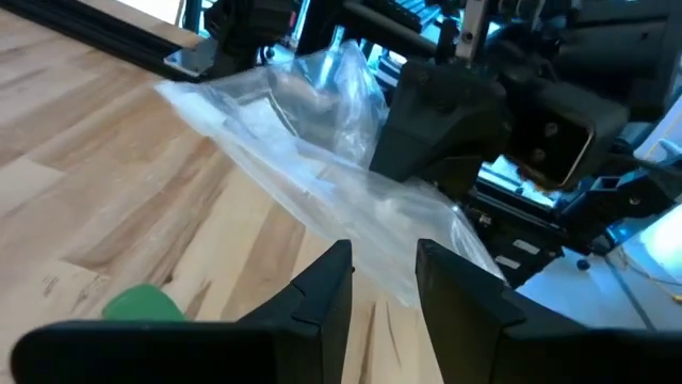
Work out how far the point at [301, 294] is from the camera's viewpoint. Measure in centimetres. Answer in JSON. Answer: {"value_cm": 6.8}
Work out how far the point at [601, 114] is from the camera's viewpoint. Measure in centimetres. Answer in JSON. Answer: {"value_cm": 17.0}
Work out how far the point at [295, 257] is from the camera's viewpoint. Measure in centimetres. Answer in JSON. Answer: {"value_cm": 34.2}
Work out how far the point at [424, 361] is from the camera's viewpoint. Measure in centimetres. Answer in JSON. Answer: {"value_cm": 31.3}
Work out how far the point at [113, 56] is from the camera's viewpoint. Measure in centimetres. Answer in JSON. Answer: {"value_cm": 46.9}
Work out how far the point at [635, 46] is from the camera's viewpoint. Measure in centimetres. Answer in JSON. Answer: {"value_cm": 18.3}
